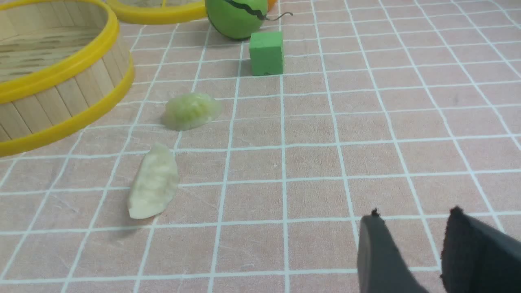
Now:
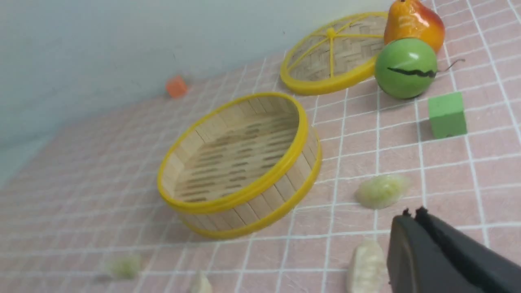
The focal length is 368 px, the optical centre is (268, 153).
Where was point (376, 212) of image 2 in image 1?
[180, 133]
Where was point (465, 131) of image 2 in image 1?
[281, 72]
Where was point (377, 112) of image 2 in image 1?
[203, 47]
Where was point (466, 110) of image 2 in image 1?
[286, 55]
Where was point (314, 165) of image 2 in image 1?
[120, 83]
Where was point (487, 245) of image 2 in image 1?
[284, 161]
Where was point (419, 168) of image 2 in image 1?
[233, 98]
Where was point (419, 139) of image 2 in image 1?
[238, 74]
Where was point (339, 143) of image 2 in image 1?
[156, 70]
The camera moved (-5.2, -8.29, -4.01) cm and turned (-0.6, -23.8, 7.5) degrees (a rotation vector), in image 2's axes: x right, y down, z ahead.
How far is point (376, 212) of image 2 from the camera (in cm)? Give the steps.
Match in image 1: (180, 133)
Lens distortion: small
With the camera's turn undone = (180, 133) rotated by (0.6, 23.8, -7.5) degrees = (333, 131)
Shift in y = 131 - 212 = -81 px
Pixels from centre = 131 - 153 = -22 px
Depth = (focal length * move down - pixels from centre * move ahead) / shift = (368 * (-8.29) - (-22) * (-4.01)) / (-81) = (-3050.72 - 88.22) / (-81) = -3138.94 / (-81) = 38.8 cm
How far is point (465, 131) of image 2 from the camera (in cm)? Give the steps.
Match in image 1: (281, 72)
Lens distortion: small
With the camera's turn undone = (281, 72) rotated by (0.6, 23.8, -7.5) degrees = (433, 47)
Shift in y = 47 - 131 = -84 px
Pixels from centre = 47 - 153 = -106 px
Depth = (focal length * move down - pixels from centre * move ahead) / shift = (368 * (-8.29) - (-106) * (-4.01)) / (-84) = (-3050.72 - 425.06) / (-84) = -3475.78 / (-84) = 41.4 cm
